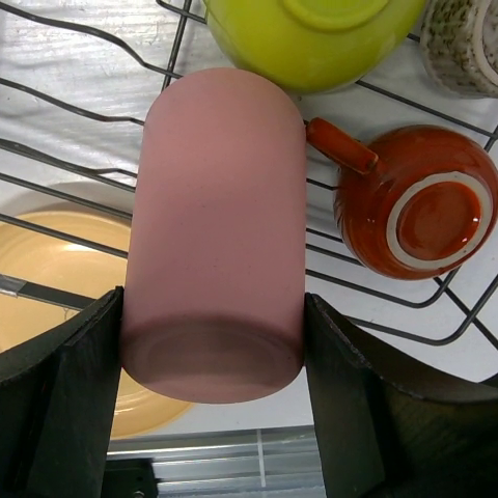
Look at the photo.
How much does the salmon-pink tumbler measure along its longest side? around 125 mm
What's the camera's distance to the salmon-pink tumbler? around 124 mm
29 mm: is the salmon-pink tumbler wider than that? yes
